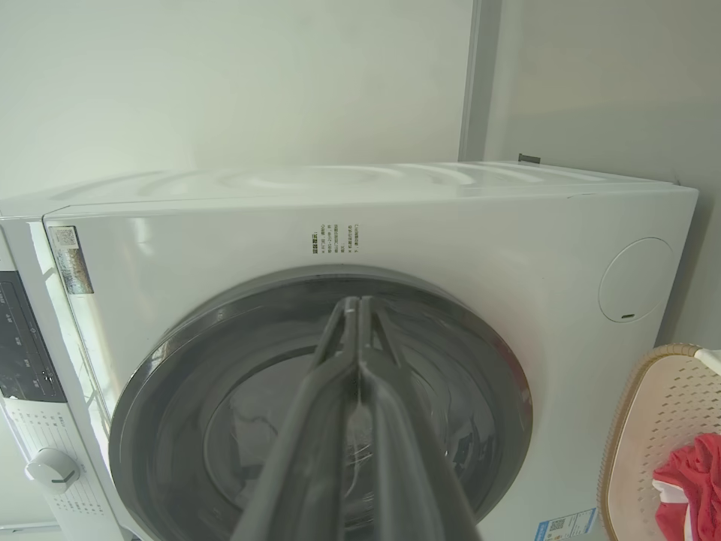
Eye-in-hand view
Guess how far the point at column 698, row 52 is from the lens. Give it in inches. The depth is 17.1 in.
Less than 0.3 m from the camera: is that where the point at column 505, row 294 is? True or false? false
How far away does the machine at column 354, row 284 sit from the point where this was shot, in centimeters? The camera is 35.9 cm from the machine at column 354, row 284.
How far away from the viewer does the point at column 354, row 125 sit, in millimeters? Approximately 924 mm.
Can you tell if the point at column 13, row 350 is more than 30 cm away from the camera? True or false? true
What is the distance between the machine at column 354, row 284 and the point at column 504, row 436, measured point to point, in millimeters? It comes to 267 mm.
